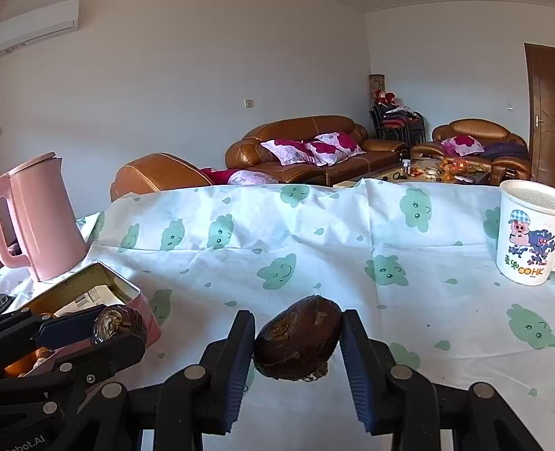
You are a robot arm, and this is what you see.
Euclidean the surface at (198, 307)–the surface at (228, 350) - 20.6 centimetres
the surface at (379, 66) z-depth - 397.1 centimetres
camera-to-surface at (123, 307) distance - 14.6 centimetres
the surface at (228, 350) distance to camera - 8.8 centimetres
the surface at (192, 72) distance to camera - 240.4 centimetres
